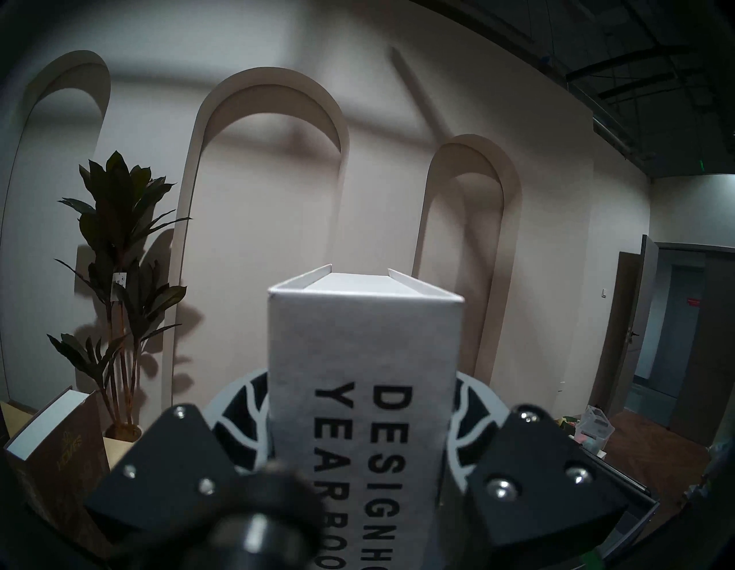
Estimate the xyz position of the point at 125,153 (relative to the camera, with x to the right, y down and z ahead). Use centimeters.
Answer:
(-113.5, -62.4, 114.4)

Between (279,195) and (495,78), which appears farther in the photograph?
(495,78)

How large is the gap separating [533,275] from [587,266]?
1.08 metres

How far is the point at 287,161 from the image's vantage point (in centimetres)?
156.6

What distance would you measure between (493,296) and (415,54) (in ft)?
5.61

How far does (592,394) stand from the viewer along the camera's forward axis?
9.054 feet

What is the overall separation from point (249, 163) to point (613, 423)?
4135 millimetres

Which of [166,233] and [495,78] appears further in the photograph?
[495,78]

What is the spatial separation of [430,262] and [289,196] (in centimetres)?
101.2

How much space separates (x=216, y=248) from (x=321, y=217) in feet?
2.05

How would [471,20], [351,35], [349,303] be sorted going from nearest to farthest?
[349,303] → [351,35] → [471,20]

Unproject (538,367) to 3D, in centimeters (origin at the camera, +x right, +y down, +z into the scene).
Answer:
(142.1, 67.2, 207.8)

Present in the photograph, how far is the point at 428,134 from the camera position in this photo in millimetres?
1606

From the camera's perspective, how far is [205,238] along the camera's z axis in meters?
1.49

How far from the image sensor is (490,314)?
2032mm

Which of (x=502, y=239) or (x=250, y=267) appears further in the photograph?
(x=502, y=239)

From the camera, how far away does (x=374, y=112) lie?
149.7 centimetres

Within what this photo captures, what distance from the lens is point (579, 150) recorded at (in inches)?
79.95

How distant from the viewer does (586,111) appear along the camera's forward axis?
6.687ft

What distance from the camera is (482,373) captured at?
6.618 feet

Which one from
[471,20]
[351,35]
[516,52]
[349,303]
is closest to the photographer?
[349,303]

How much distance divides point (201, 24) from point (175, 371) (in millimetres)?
1930

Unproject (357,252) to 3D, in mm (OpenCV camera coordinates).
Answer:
(-18, -172, 1550)
